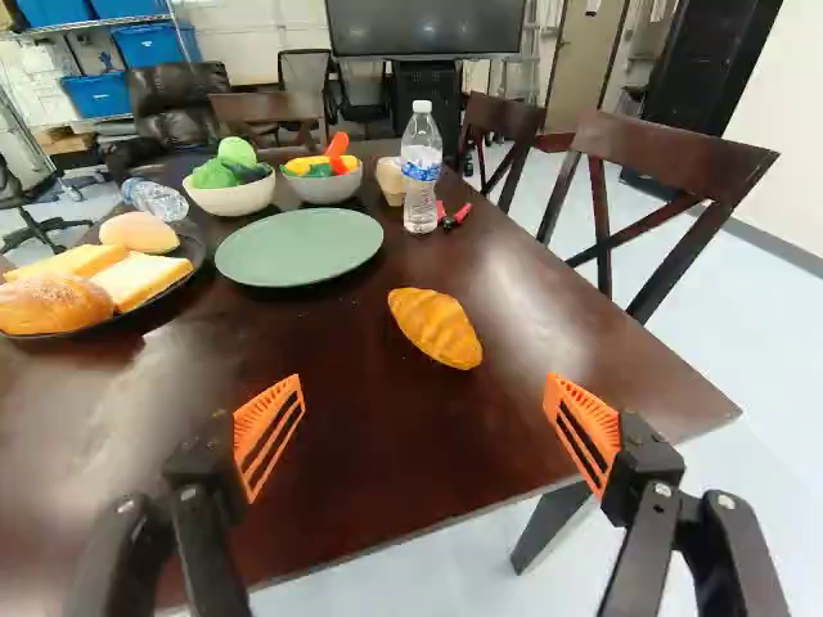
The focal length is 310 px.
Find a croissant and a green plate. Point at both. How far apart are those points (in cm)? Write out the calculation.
Croissant: at (432, 320), depth ~ 30.9 cm
Green plate: at (301, 247), depth ~ 49.9 cm
Gap across the image ~ 24.1 cm
Depth gap = 49.9 - 30.9 = 19.0 cm
Total distance = sqrt(gap across the image**2 + depth gap**2) = sqrt(24.1**2 + 19.0**2) = 30.7 cm
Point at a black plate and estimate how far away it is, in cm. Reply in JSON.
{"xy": [193, 250], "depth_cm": 49.3}
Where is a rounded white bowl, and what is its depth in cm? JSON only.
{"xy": [250, 198], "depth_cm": 58.1}
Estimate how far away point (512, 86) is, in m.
4.081
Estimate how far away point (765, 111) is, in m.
1.824
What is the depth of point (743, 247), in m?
1.977
